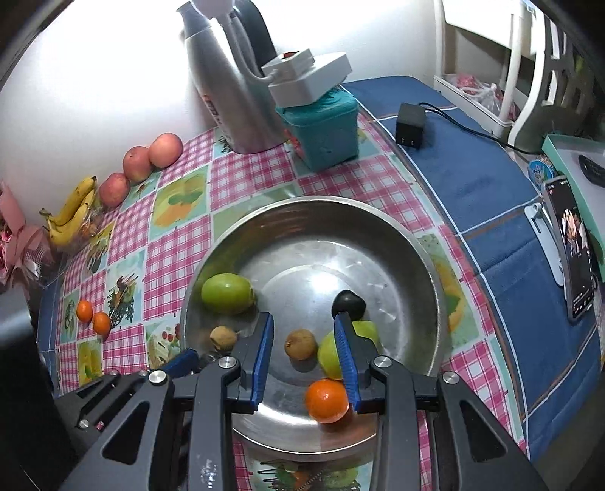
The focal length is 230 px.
Camera distance of the dark fruit near (348, 304)?

182 mm.

Need the farther of the small brown fruit near (301, 344) and the orange near (327, 400) from the camera.

The small brown fruit.

Calculate the distance from the orange near (327, 400) to the bowl near (403, 277).

121 mm.

Find the depth of point (126, 204).

381 mm.

Tell me the distance between point (428, 114) and the charger near (410, 125).

118 mm.

Can you tell how far the bowl near (403, 277) is from the camera?

191 mm.

Give me the range from the camera to the charger near (410, 125).

236 mm.

How far from the camera would you say point (458, 373) is?

151 mm.

